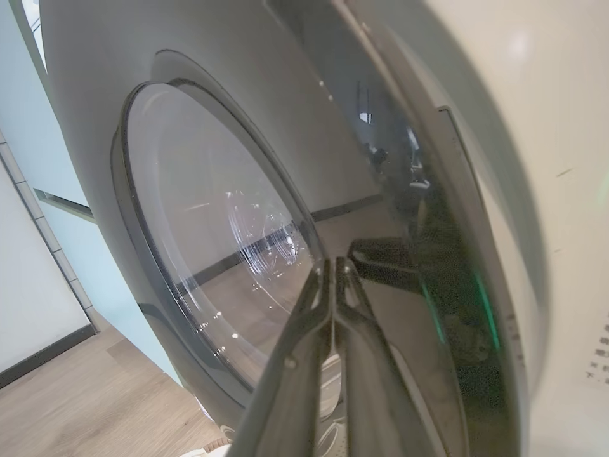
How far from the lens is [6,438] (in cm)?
68.1

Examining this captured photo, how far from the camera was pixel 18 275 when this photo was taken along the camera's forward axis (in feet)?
3.03

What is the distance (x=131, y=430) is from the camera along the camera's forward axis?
2.184 feet

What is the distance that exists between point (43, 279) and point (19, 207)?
218mm

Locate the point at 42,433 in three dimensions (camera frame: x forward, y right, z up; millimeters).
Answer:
(685, -564, -441)

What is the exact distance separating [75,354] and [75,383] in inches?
4.79

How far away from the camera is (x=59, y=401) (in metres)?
0.76

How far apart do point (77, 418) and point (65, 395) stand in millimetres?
98

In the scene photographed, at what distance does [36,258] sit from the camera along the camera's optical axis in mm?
959

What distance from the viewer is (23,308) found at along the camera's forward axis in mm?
930

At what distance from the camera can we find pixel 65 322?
1.00 meters

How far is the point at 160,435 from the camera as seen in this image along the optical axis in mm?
645

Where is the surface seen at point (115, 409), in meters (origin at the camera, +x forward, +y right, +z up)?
(0.718, -0.424, -0.406)
